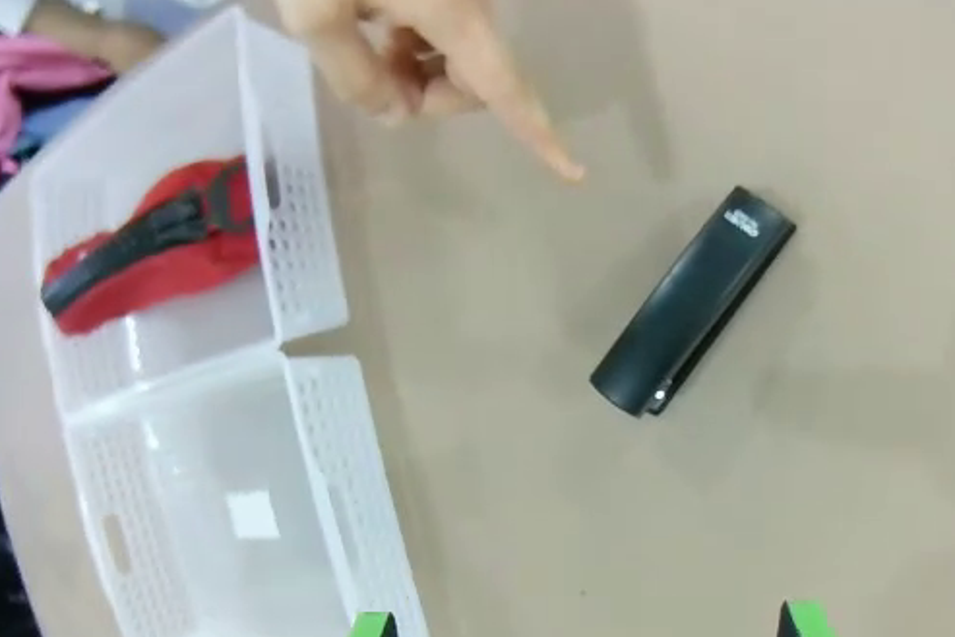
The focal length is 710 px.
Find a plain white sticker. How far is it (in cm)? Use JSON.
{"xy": [254, 521], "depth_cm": 48.8}
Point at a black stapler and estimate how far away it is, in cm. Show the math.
Position in the image: (692, 303)
Opposite edges: (618, 405), (765, 203)
Span in pixels = sqrt((765 - 618)^2 + (405 - 203)^2) = 250 px
Actual span: about 11.2 cm
Depth = focal length * actual span / span in pixels = 710 * 11.2 / 250 = 31.8 cm
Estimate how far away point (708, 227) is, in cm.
29.7
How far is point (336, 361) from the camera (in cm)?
40.3
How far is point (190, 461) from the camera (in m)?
0.504
